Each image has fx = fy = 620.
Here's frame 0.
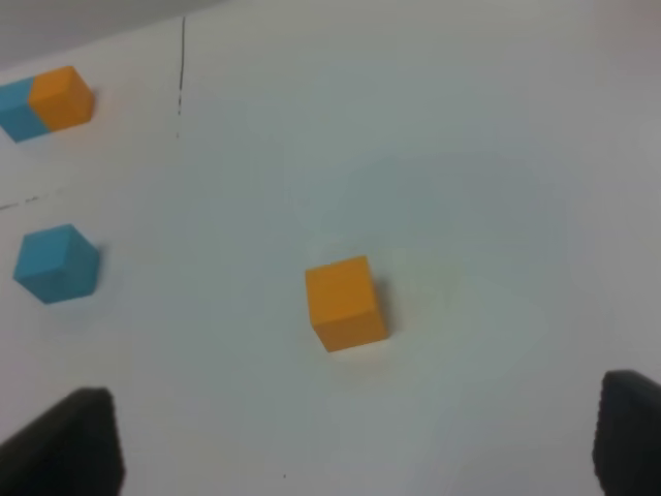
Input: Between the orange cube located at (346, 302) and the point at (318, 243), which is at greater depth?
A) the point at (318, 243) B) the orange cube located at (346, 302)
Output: A
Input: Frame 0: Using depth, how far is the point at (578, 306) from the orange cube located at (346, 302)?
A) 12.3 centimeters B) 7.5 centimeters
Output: A
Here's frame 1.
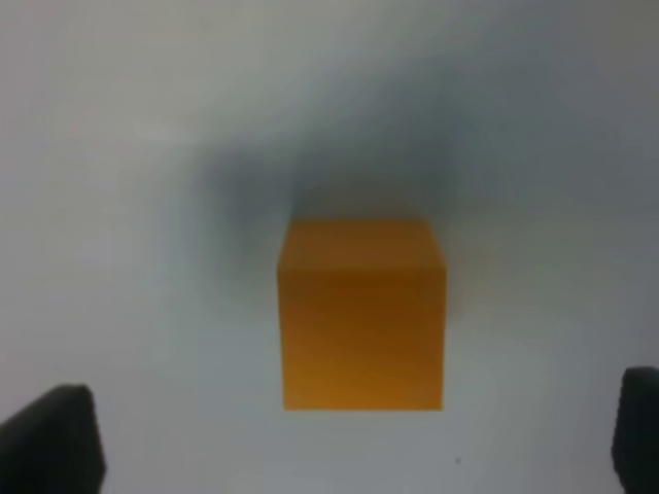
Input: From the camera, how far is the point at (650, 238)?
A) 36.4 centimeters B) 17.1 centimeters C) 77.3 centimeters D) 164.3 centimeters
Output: B
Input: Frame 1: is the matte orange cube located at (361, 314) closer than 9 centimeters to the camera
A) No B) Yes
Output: A
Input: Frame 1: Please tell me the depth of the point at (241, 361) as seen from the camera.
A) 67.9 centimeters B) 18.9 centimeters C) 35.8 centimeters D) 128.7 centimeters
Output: B
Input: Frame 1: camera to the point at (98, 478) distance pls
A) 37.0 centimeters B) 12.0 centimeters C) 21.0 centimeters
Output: B
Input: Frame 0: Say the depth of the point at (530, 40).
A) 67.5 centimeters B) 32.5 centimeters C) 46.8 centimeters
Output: C
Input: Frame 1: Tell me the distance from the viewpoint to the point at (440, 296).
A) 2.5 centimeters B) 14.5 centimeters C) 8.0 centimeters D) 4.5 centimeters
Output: B
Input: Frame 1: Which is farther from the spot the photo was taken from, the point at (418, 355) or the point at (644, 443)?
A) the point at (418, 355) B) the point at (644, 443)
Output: A
